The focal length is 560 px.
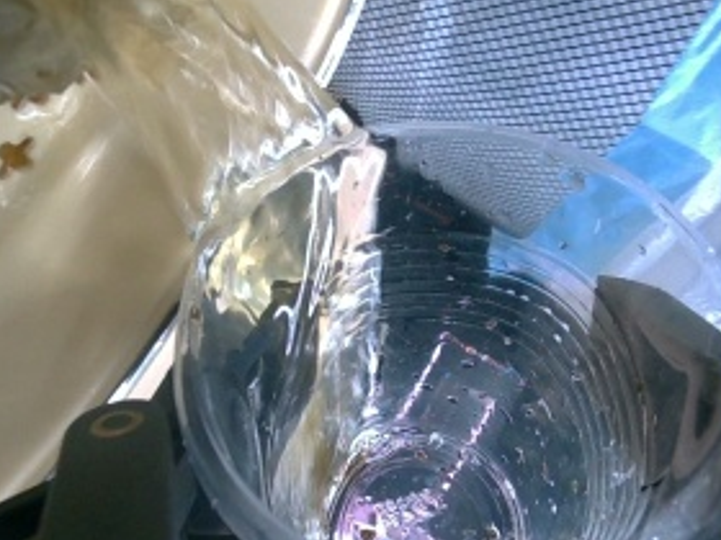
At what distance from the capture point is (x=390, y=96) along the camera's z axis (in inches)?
9.47

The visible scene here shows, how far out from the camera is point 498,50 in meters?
0.212

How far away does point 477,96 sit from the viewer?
22.4cm

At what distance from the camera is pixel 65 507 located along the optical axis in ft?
0.193

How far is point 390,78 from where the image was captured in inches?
9.28

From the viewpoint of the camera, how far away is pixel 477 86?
222 mm

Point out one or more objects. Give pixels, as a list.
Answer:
- strainer (3, 289)
- cup (467, 394)

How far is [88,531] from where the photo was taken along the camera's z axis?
56mm

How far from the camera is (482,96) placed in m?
0.223
